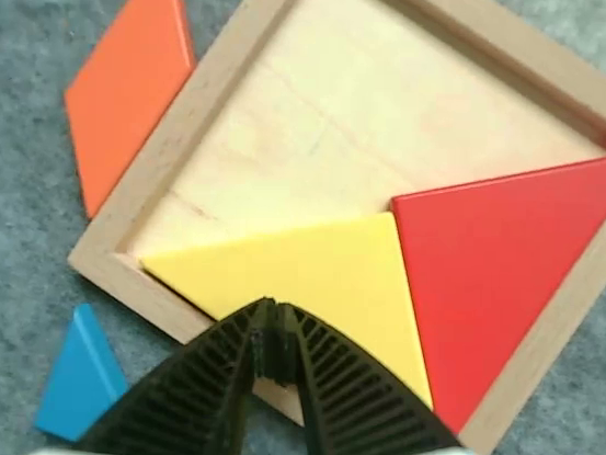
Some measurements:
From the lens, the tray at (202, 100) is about 0.129 metres away.
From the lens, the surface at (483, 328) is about 0.126 metres away.
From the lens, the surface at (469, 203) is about 0.126 metres away.
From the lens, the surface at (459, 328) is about 0.126 metres away.
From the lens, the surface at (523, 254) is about 0.126 metres away.
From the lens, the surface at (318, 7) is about 0.134 metres away.
